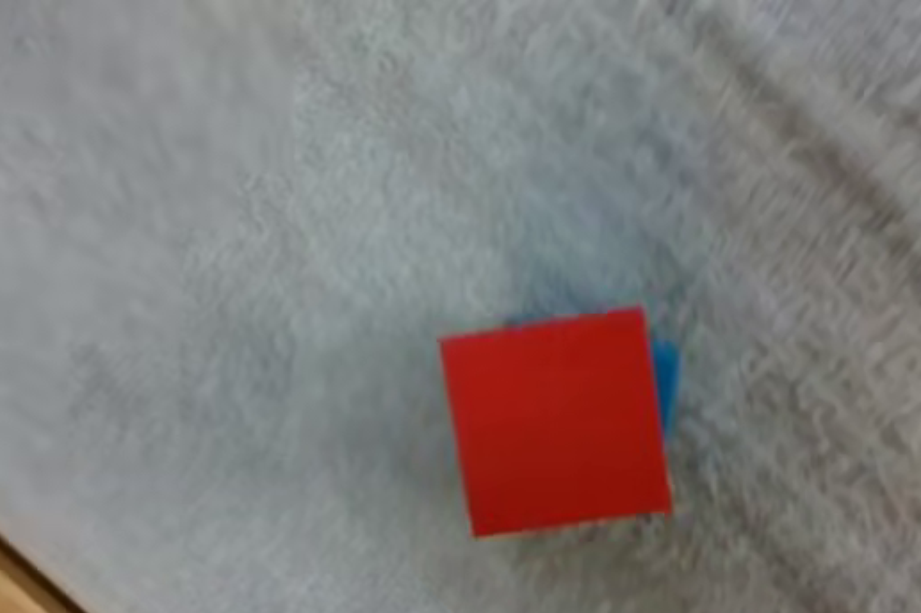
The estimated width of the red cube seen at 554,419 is 4.0 centimetres.
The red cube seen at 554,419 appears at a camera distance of 21.6 centimetres.
